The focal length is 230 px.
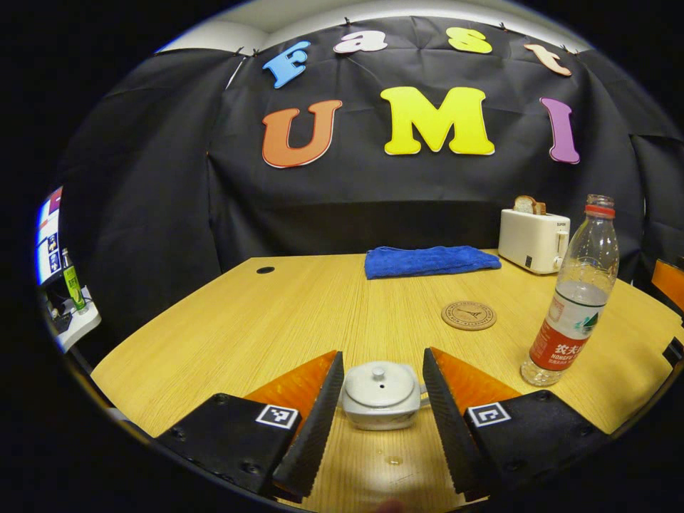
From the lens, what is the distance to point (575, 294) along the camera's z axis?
87mm

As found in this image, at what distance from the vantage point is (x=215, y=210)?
0.71 meters

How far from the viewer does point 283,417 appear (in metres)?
0.06

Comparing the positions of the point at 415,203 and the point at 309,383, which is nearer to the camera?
the point at 309,383

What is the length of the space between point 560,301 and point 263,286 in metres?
0.49

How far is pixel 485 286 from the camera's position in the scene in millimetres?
353

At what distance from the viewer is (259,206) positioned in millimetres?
686

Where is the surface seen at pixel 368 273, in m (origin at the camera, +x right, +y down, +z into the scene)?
(0.055, 0.040, 0.468)

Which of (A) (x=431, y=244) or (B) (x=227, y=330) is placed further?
(A) (x=431, y=244)

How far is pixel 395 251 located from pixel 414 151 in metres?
0.32

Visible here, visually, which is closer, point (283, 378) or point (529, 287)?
point (283, 378)

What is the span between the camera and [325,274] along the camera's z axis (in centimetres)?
51.1

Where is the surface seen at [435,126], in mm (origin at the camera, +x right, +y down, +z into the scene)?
(241, -423, 496)

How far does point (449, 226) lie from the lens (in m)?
0.57

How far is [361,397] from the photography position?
0.11 metres

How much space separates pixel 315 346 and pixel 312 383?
16.0 centimetres

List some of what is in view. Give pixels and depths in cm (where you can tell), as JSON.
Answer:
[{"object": "green bottle", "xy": [72, 283]}, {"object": "white teapot", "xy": [380, 397], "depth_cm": 10.5}, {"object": "round brown coaster", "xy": [468, 314], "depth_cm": 27.3}, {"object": "light wooden counter", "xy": [273, 321], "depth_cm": 31.5}, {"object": "folded blue towel", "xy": [429, 261], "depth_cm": 47.2}, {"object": "water bottle", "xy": [572, 306]}]

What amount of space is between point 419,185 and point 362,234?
0.732ft
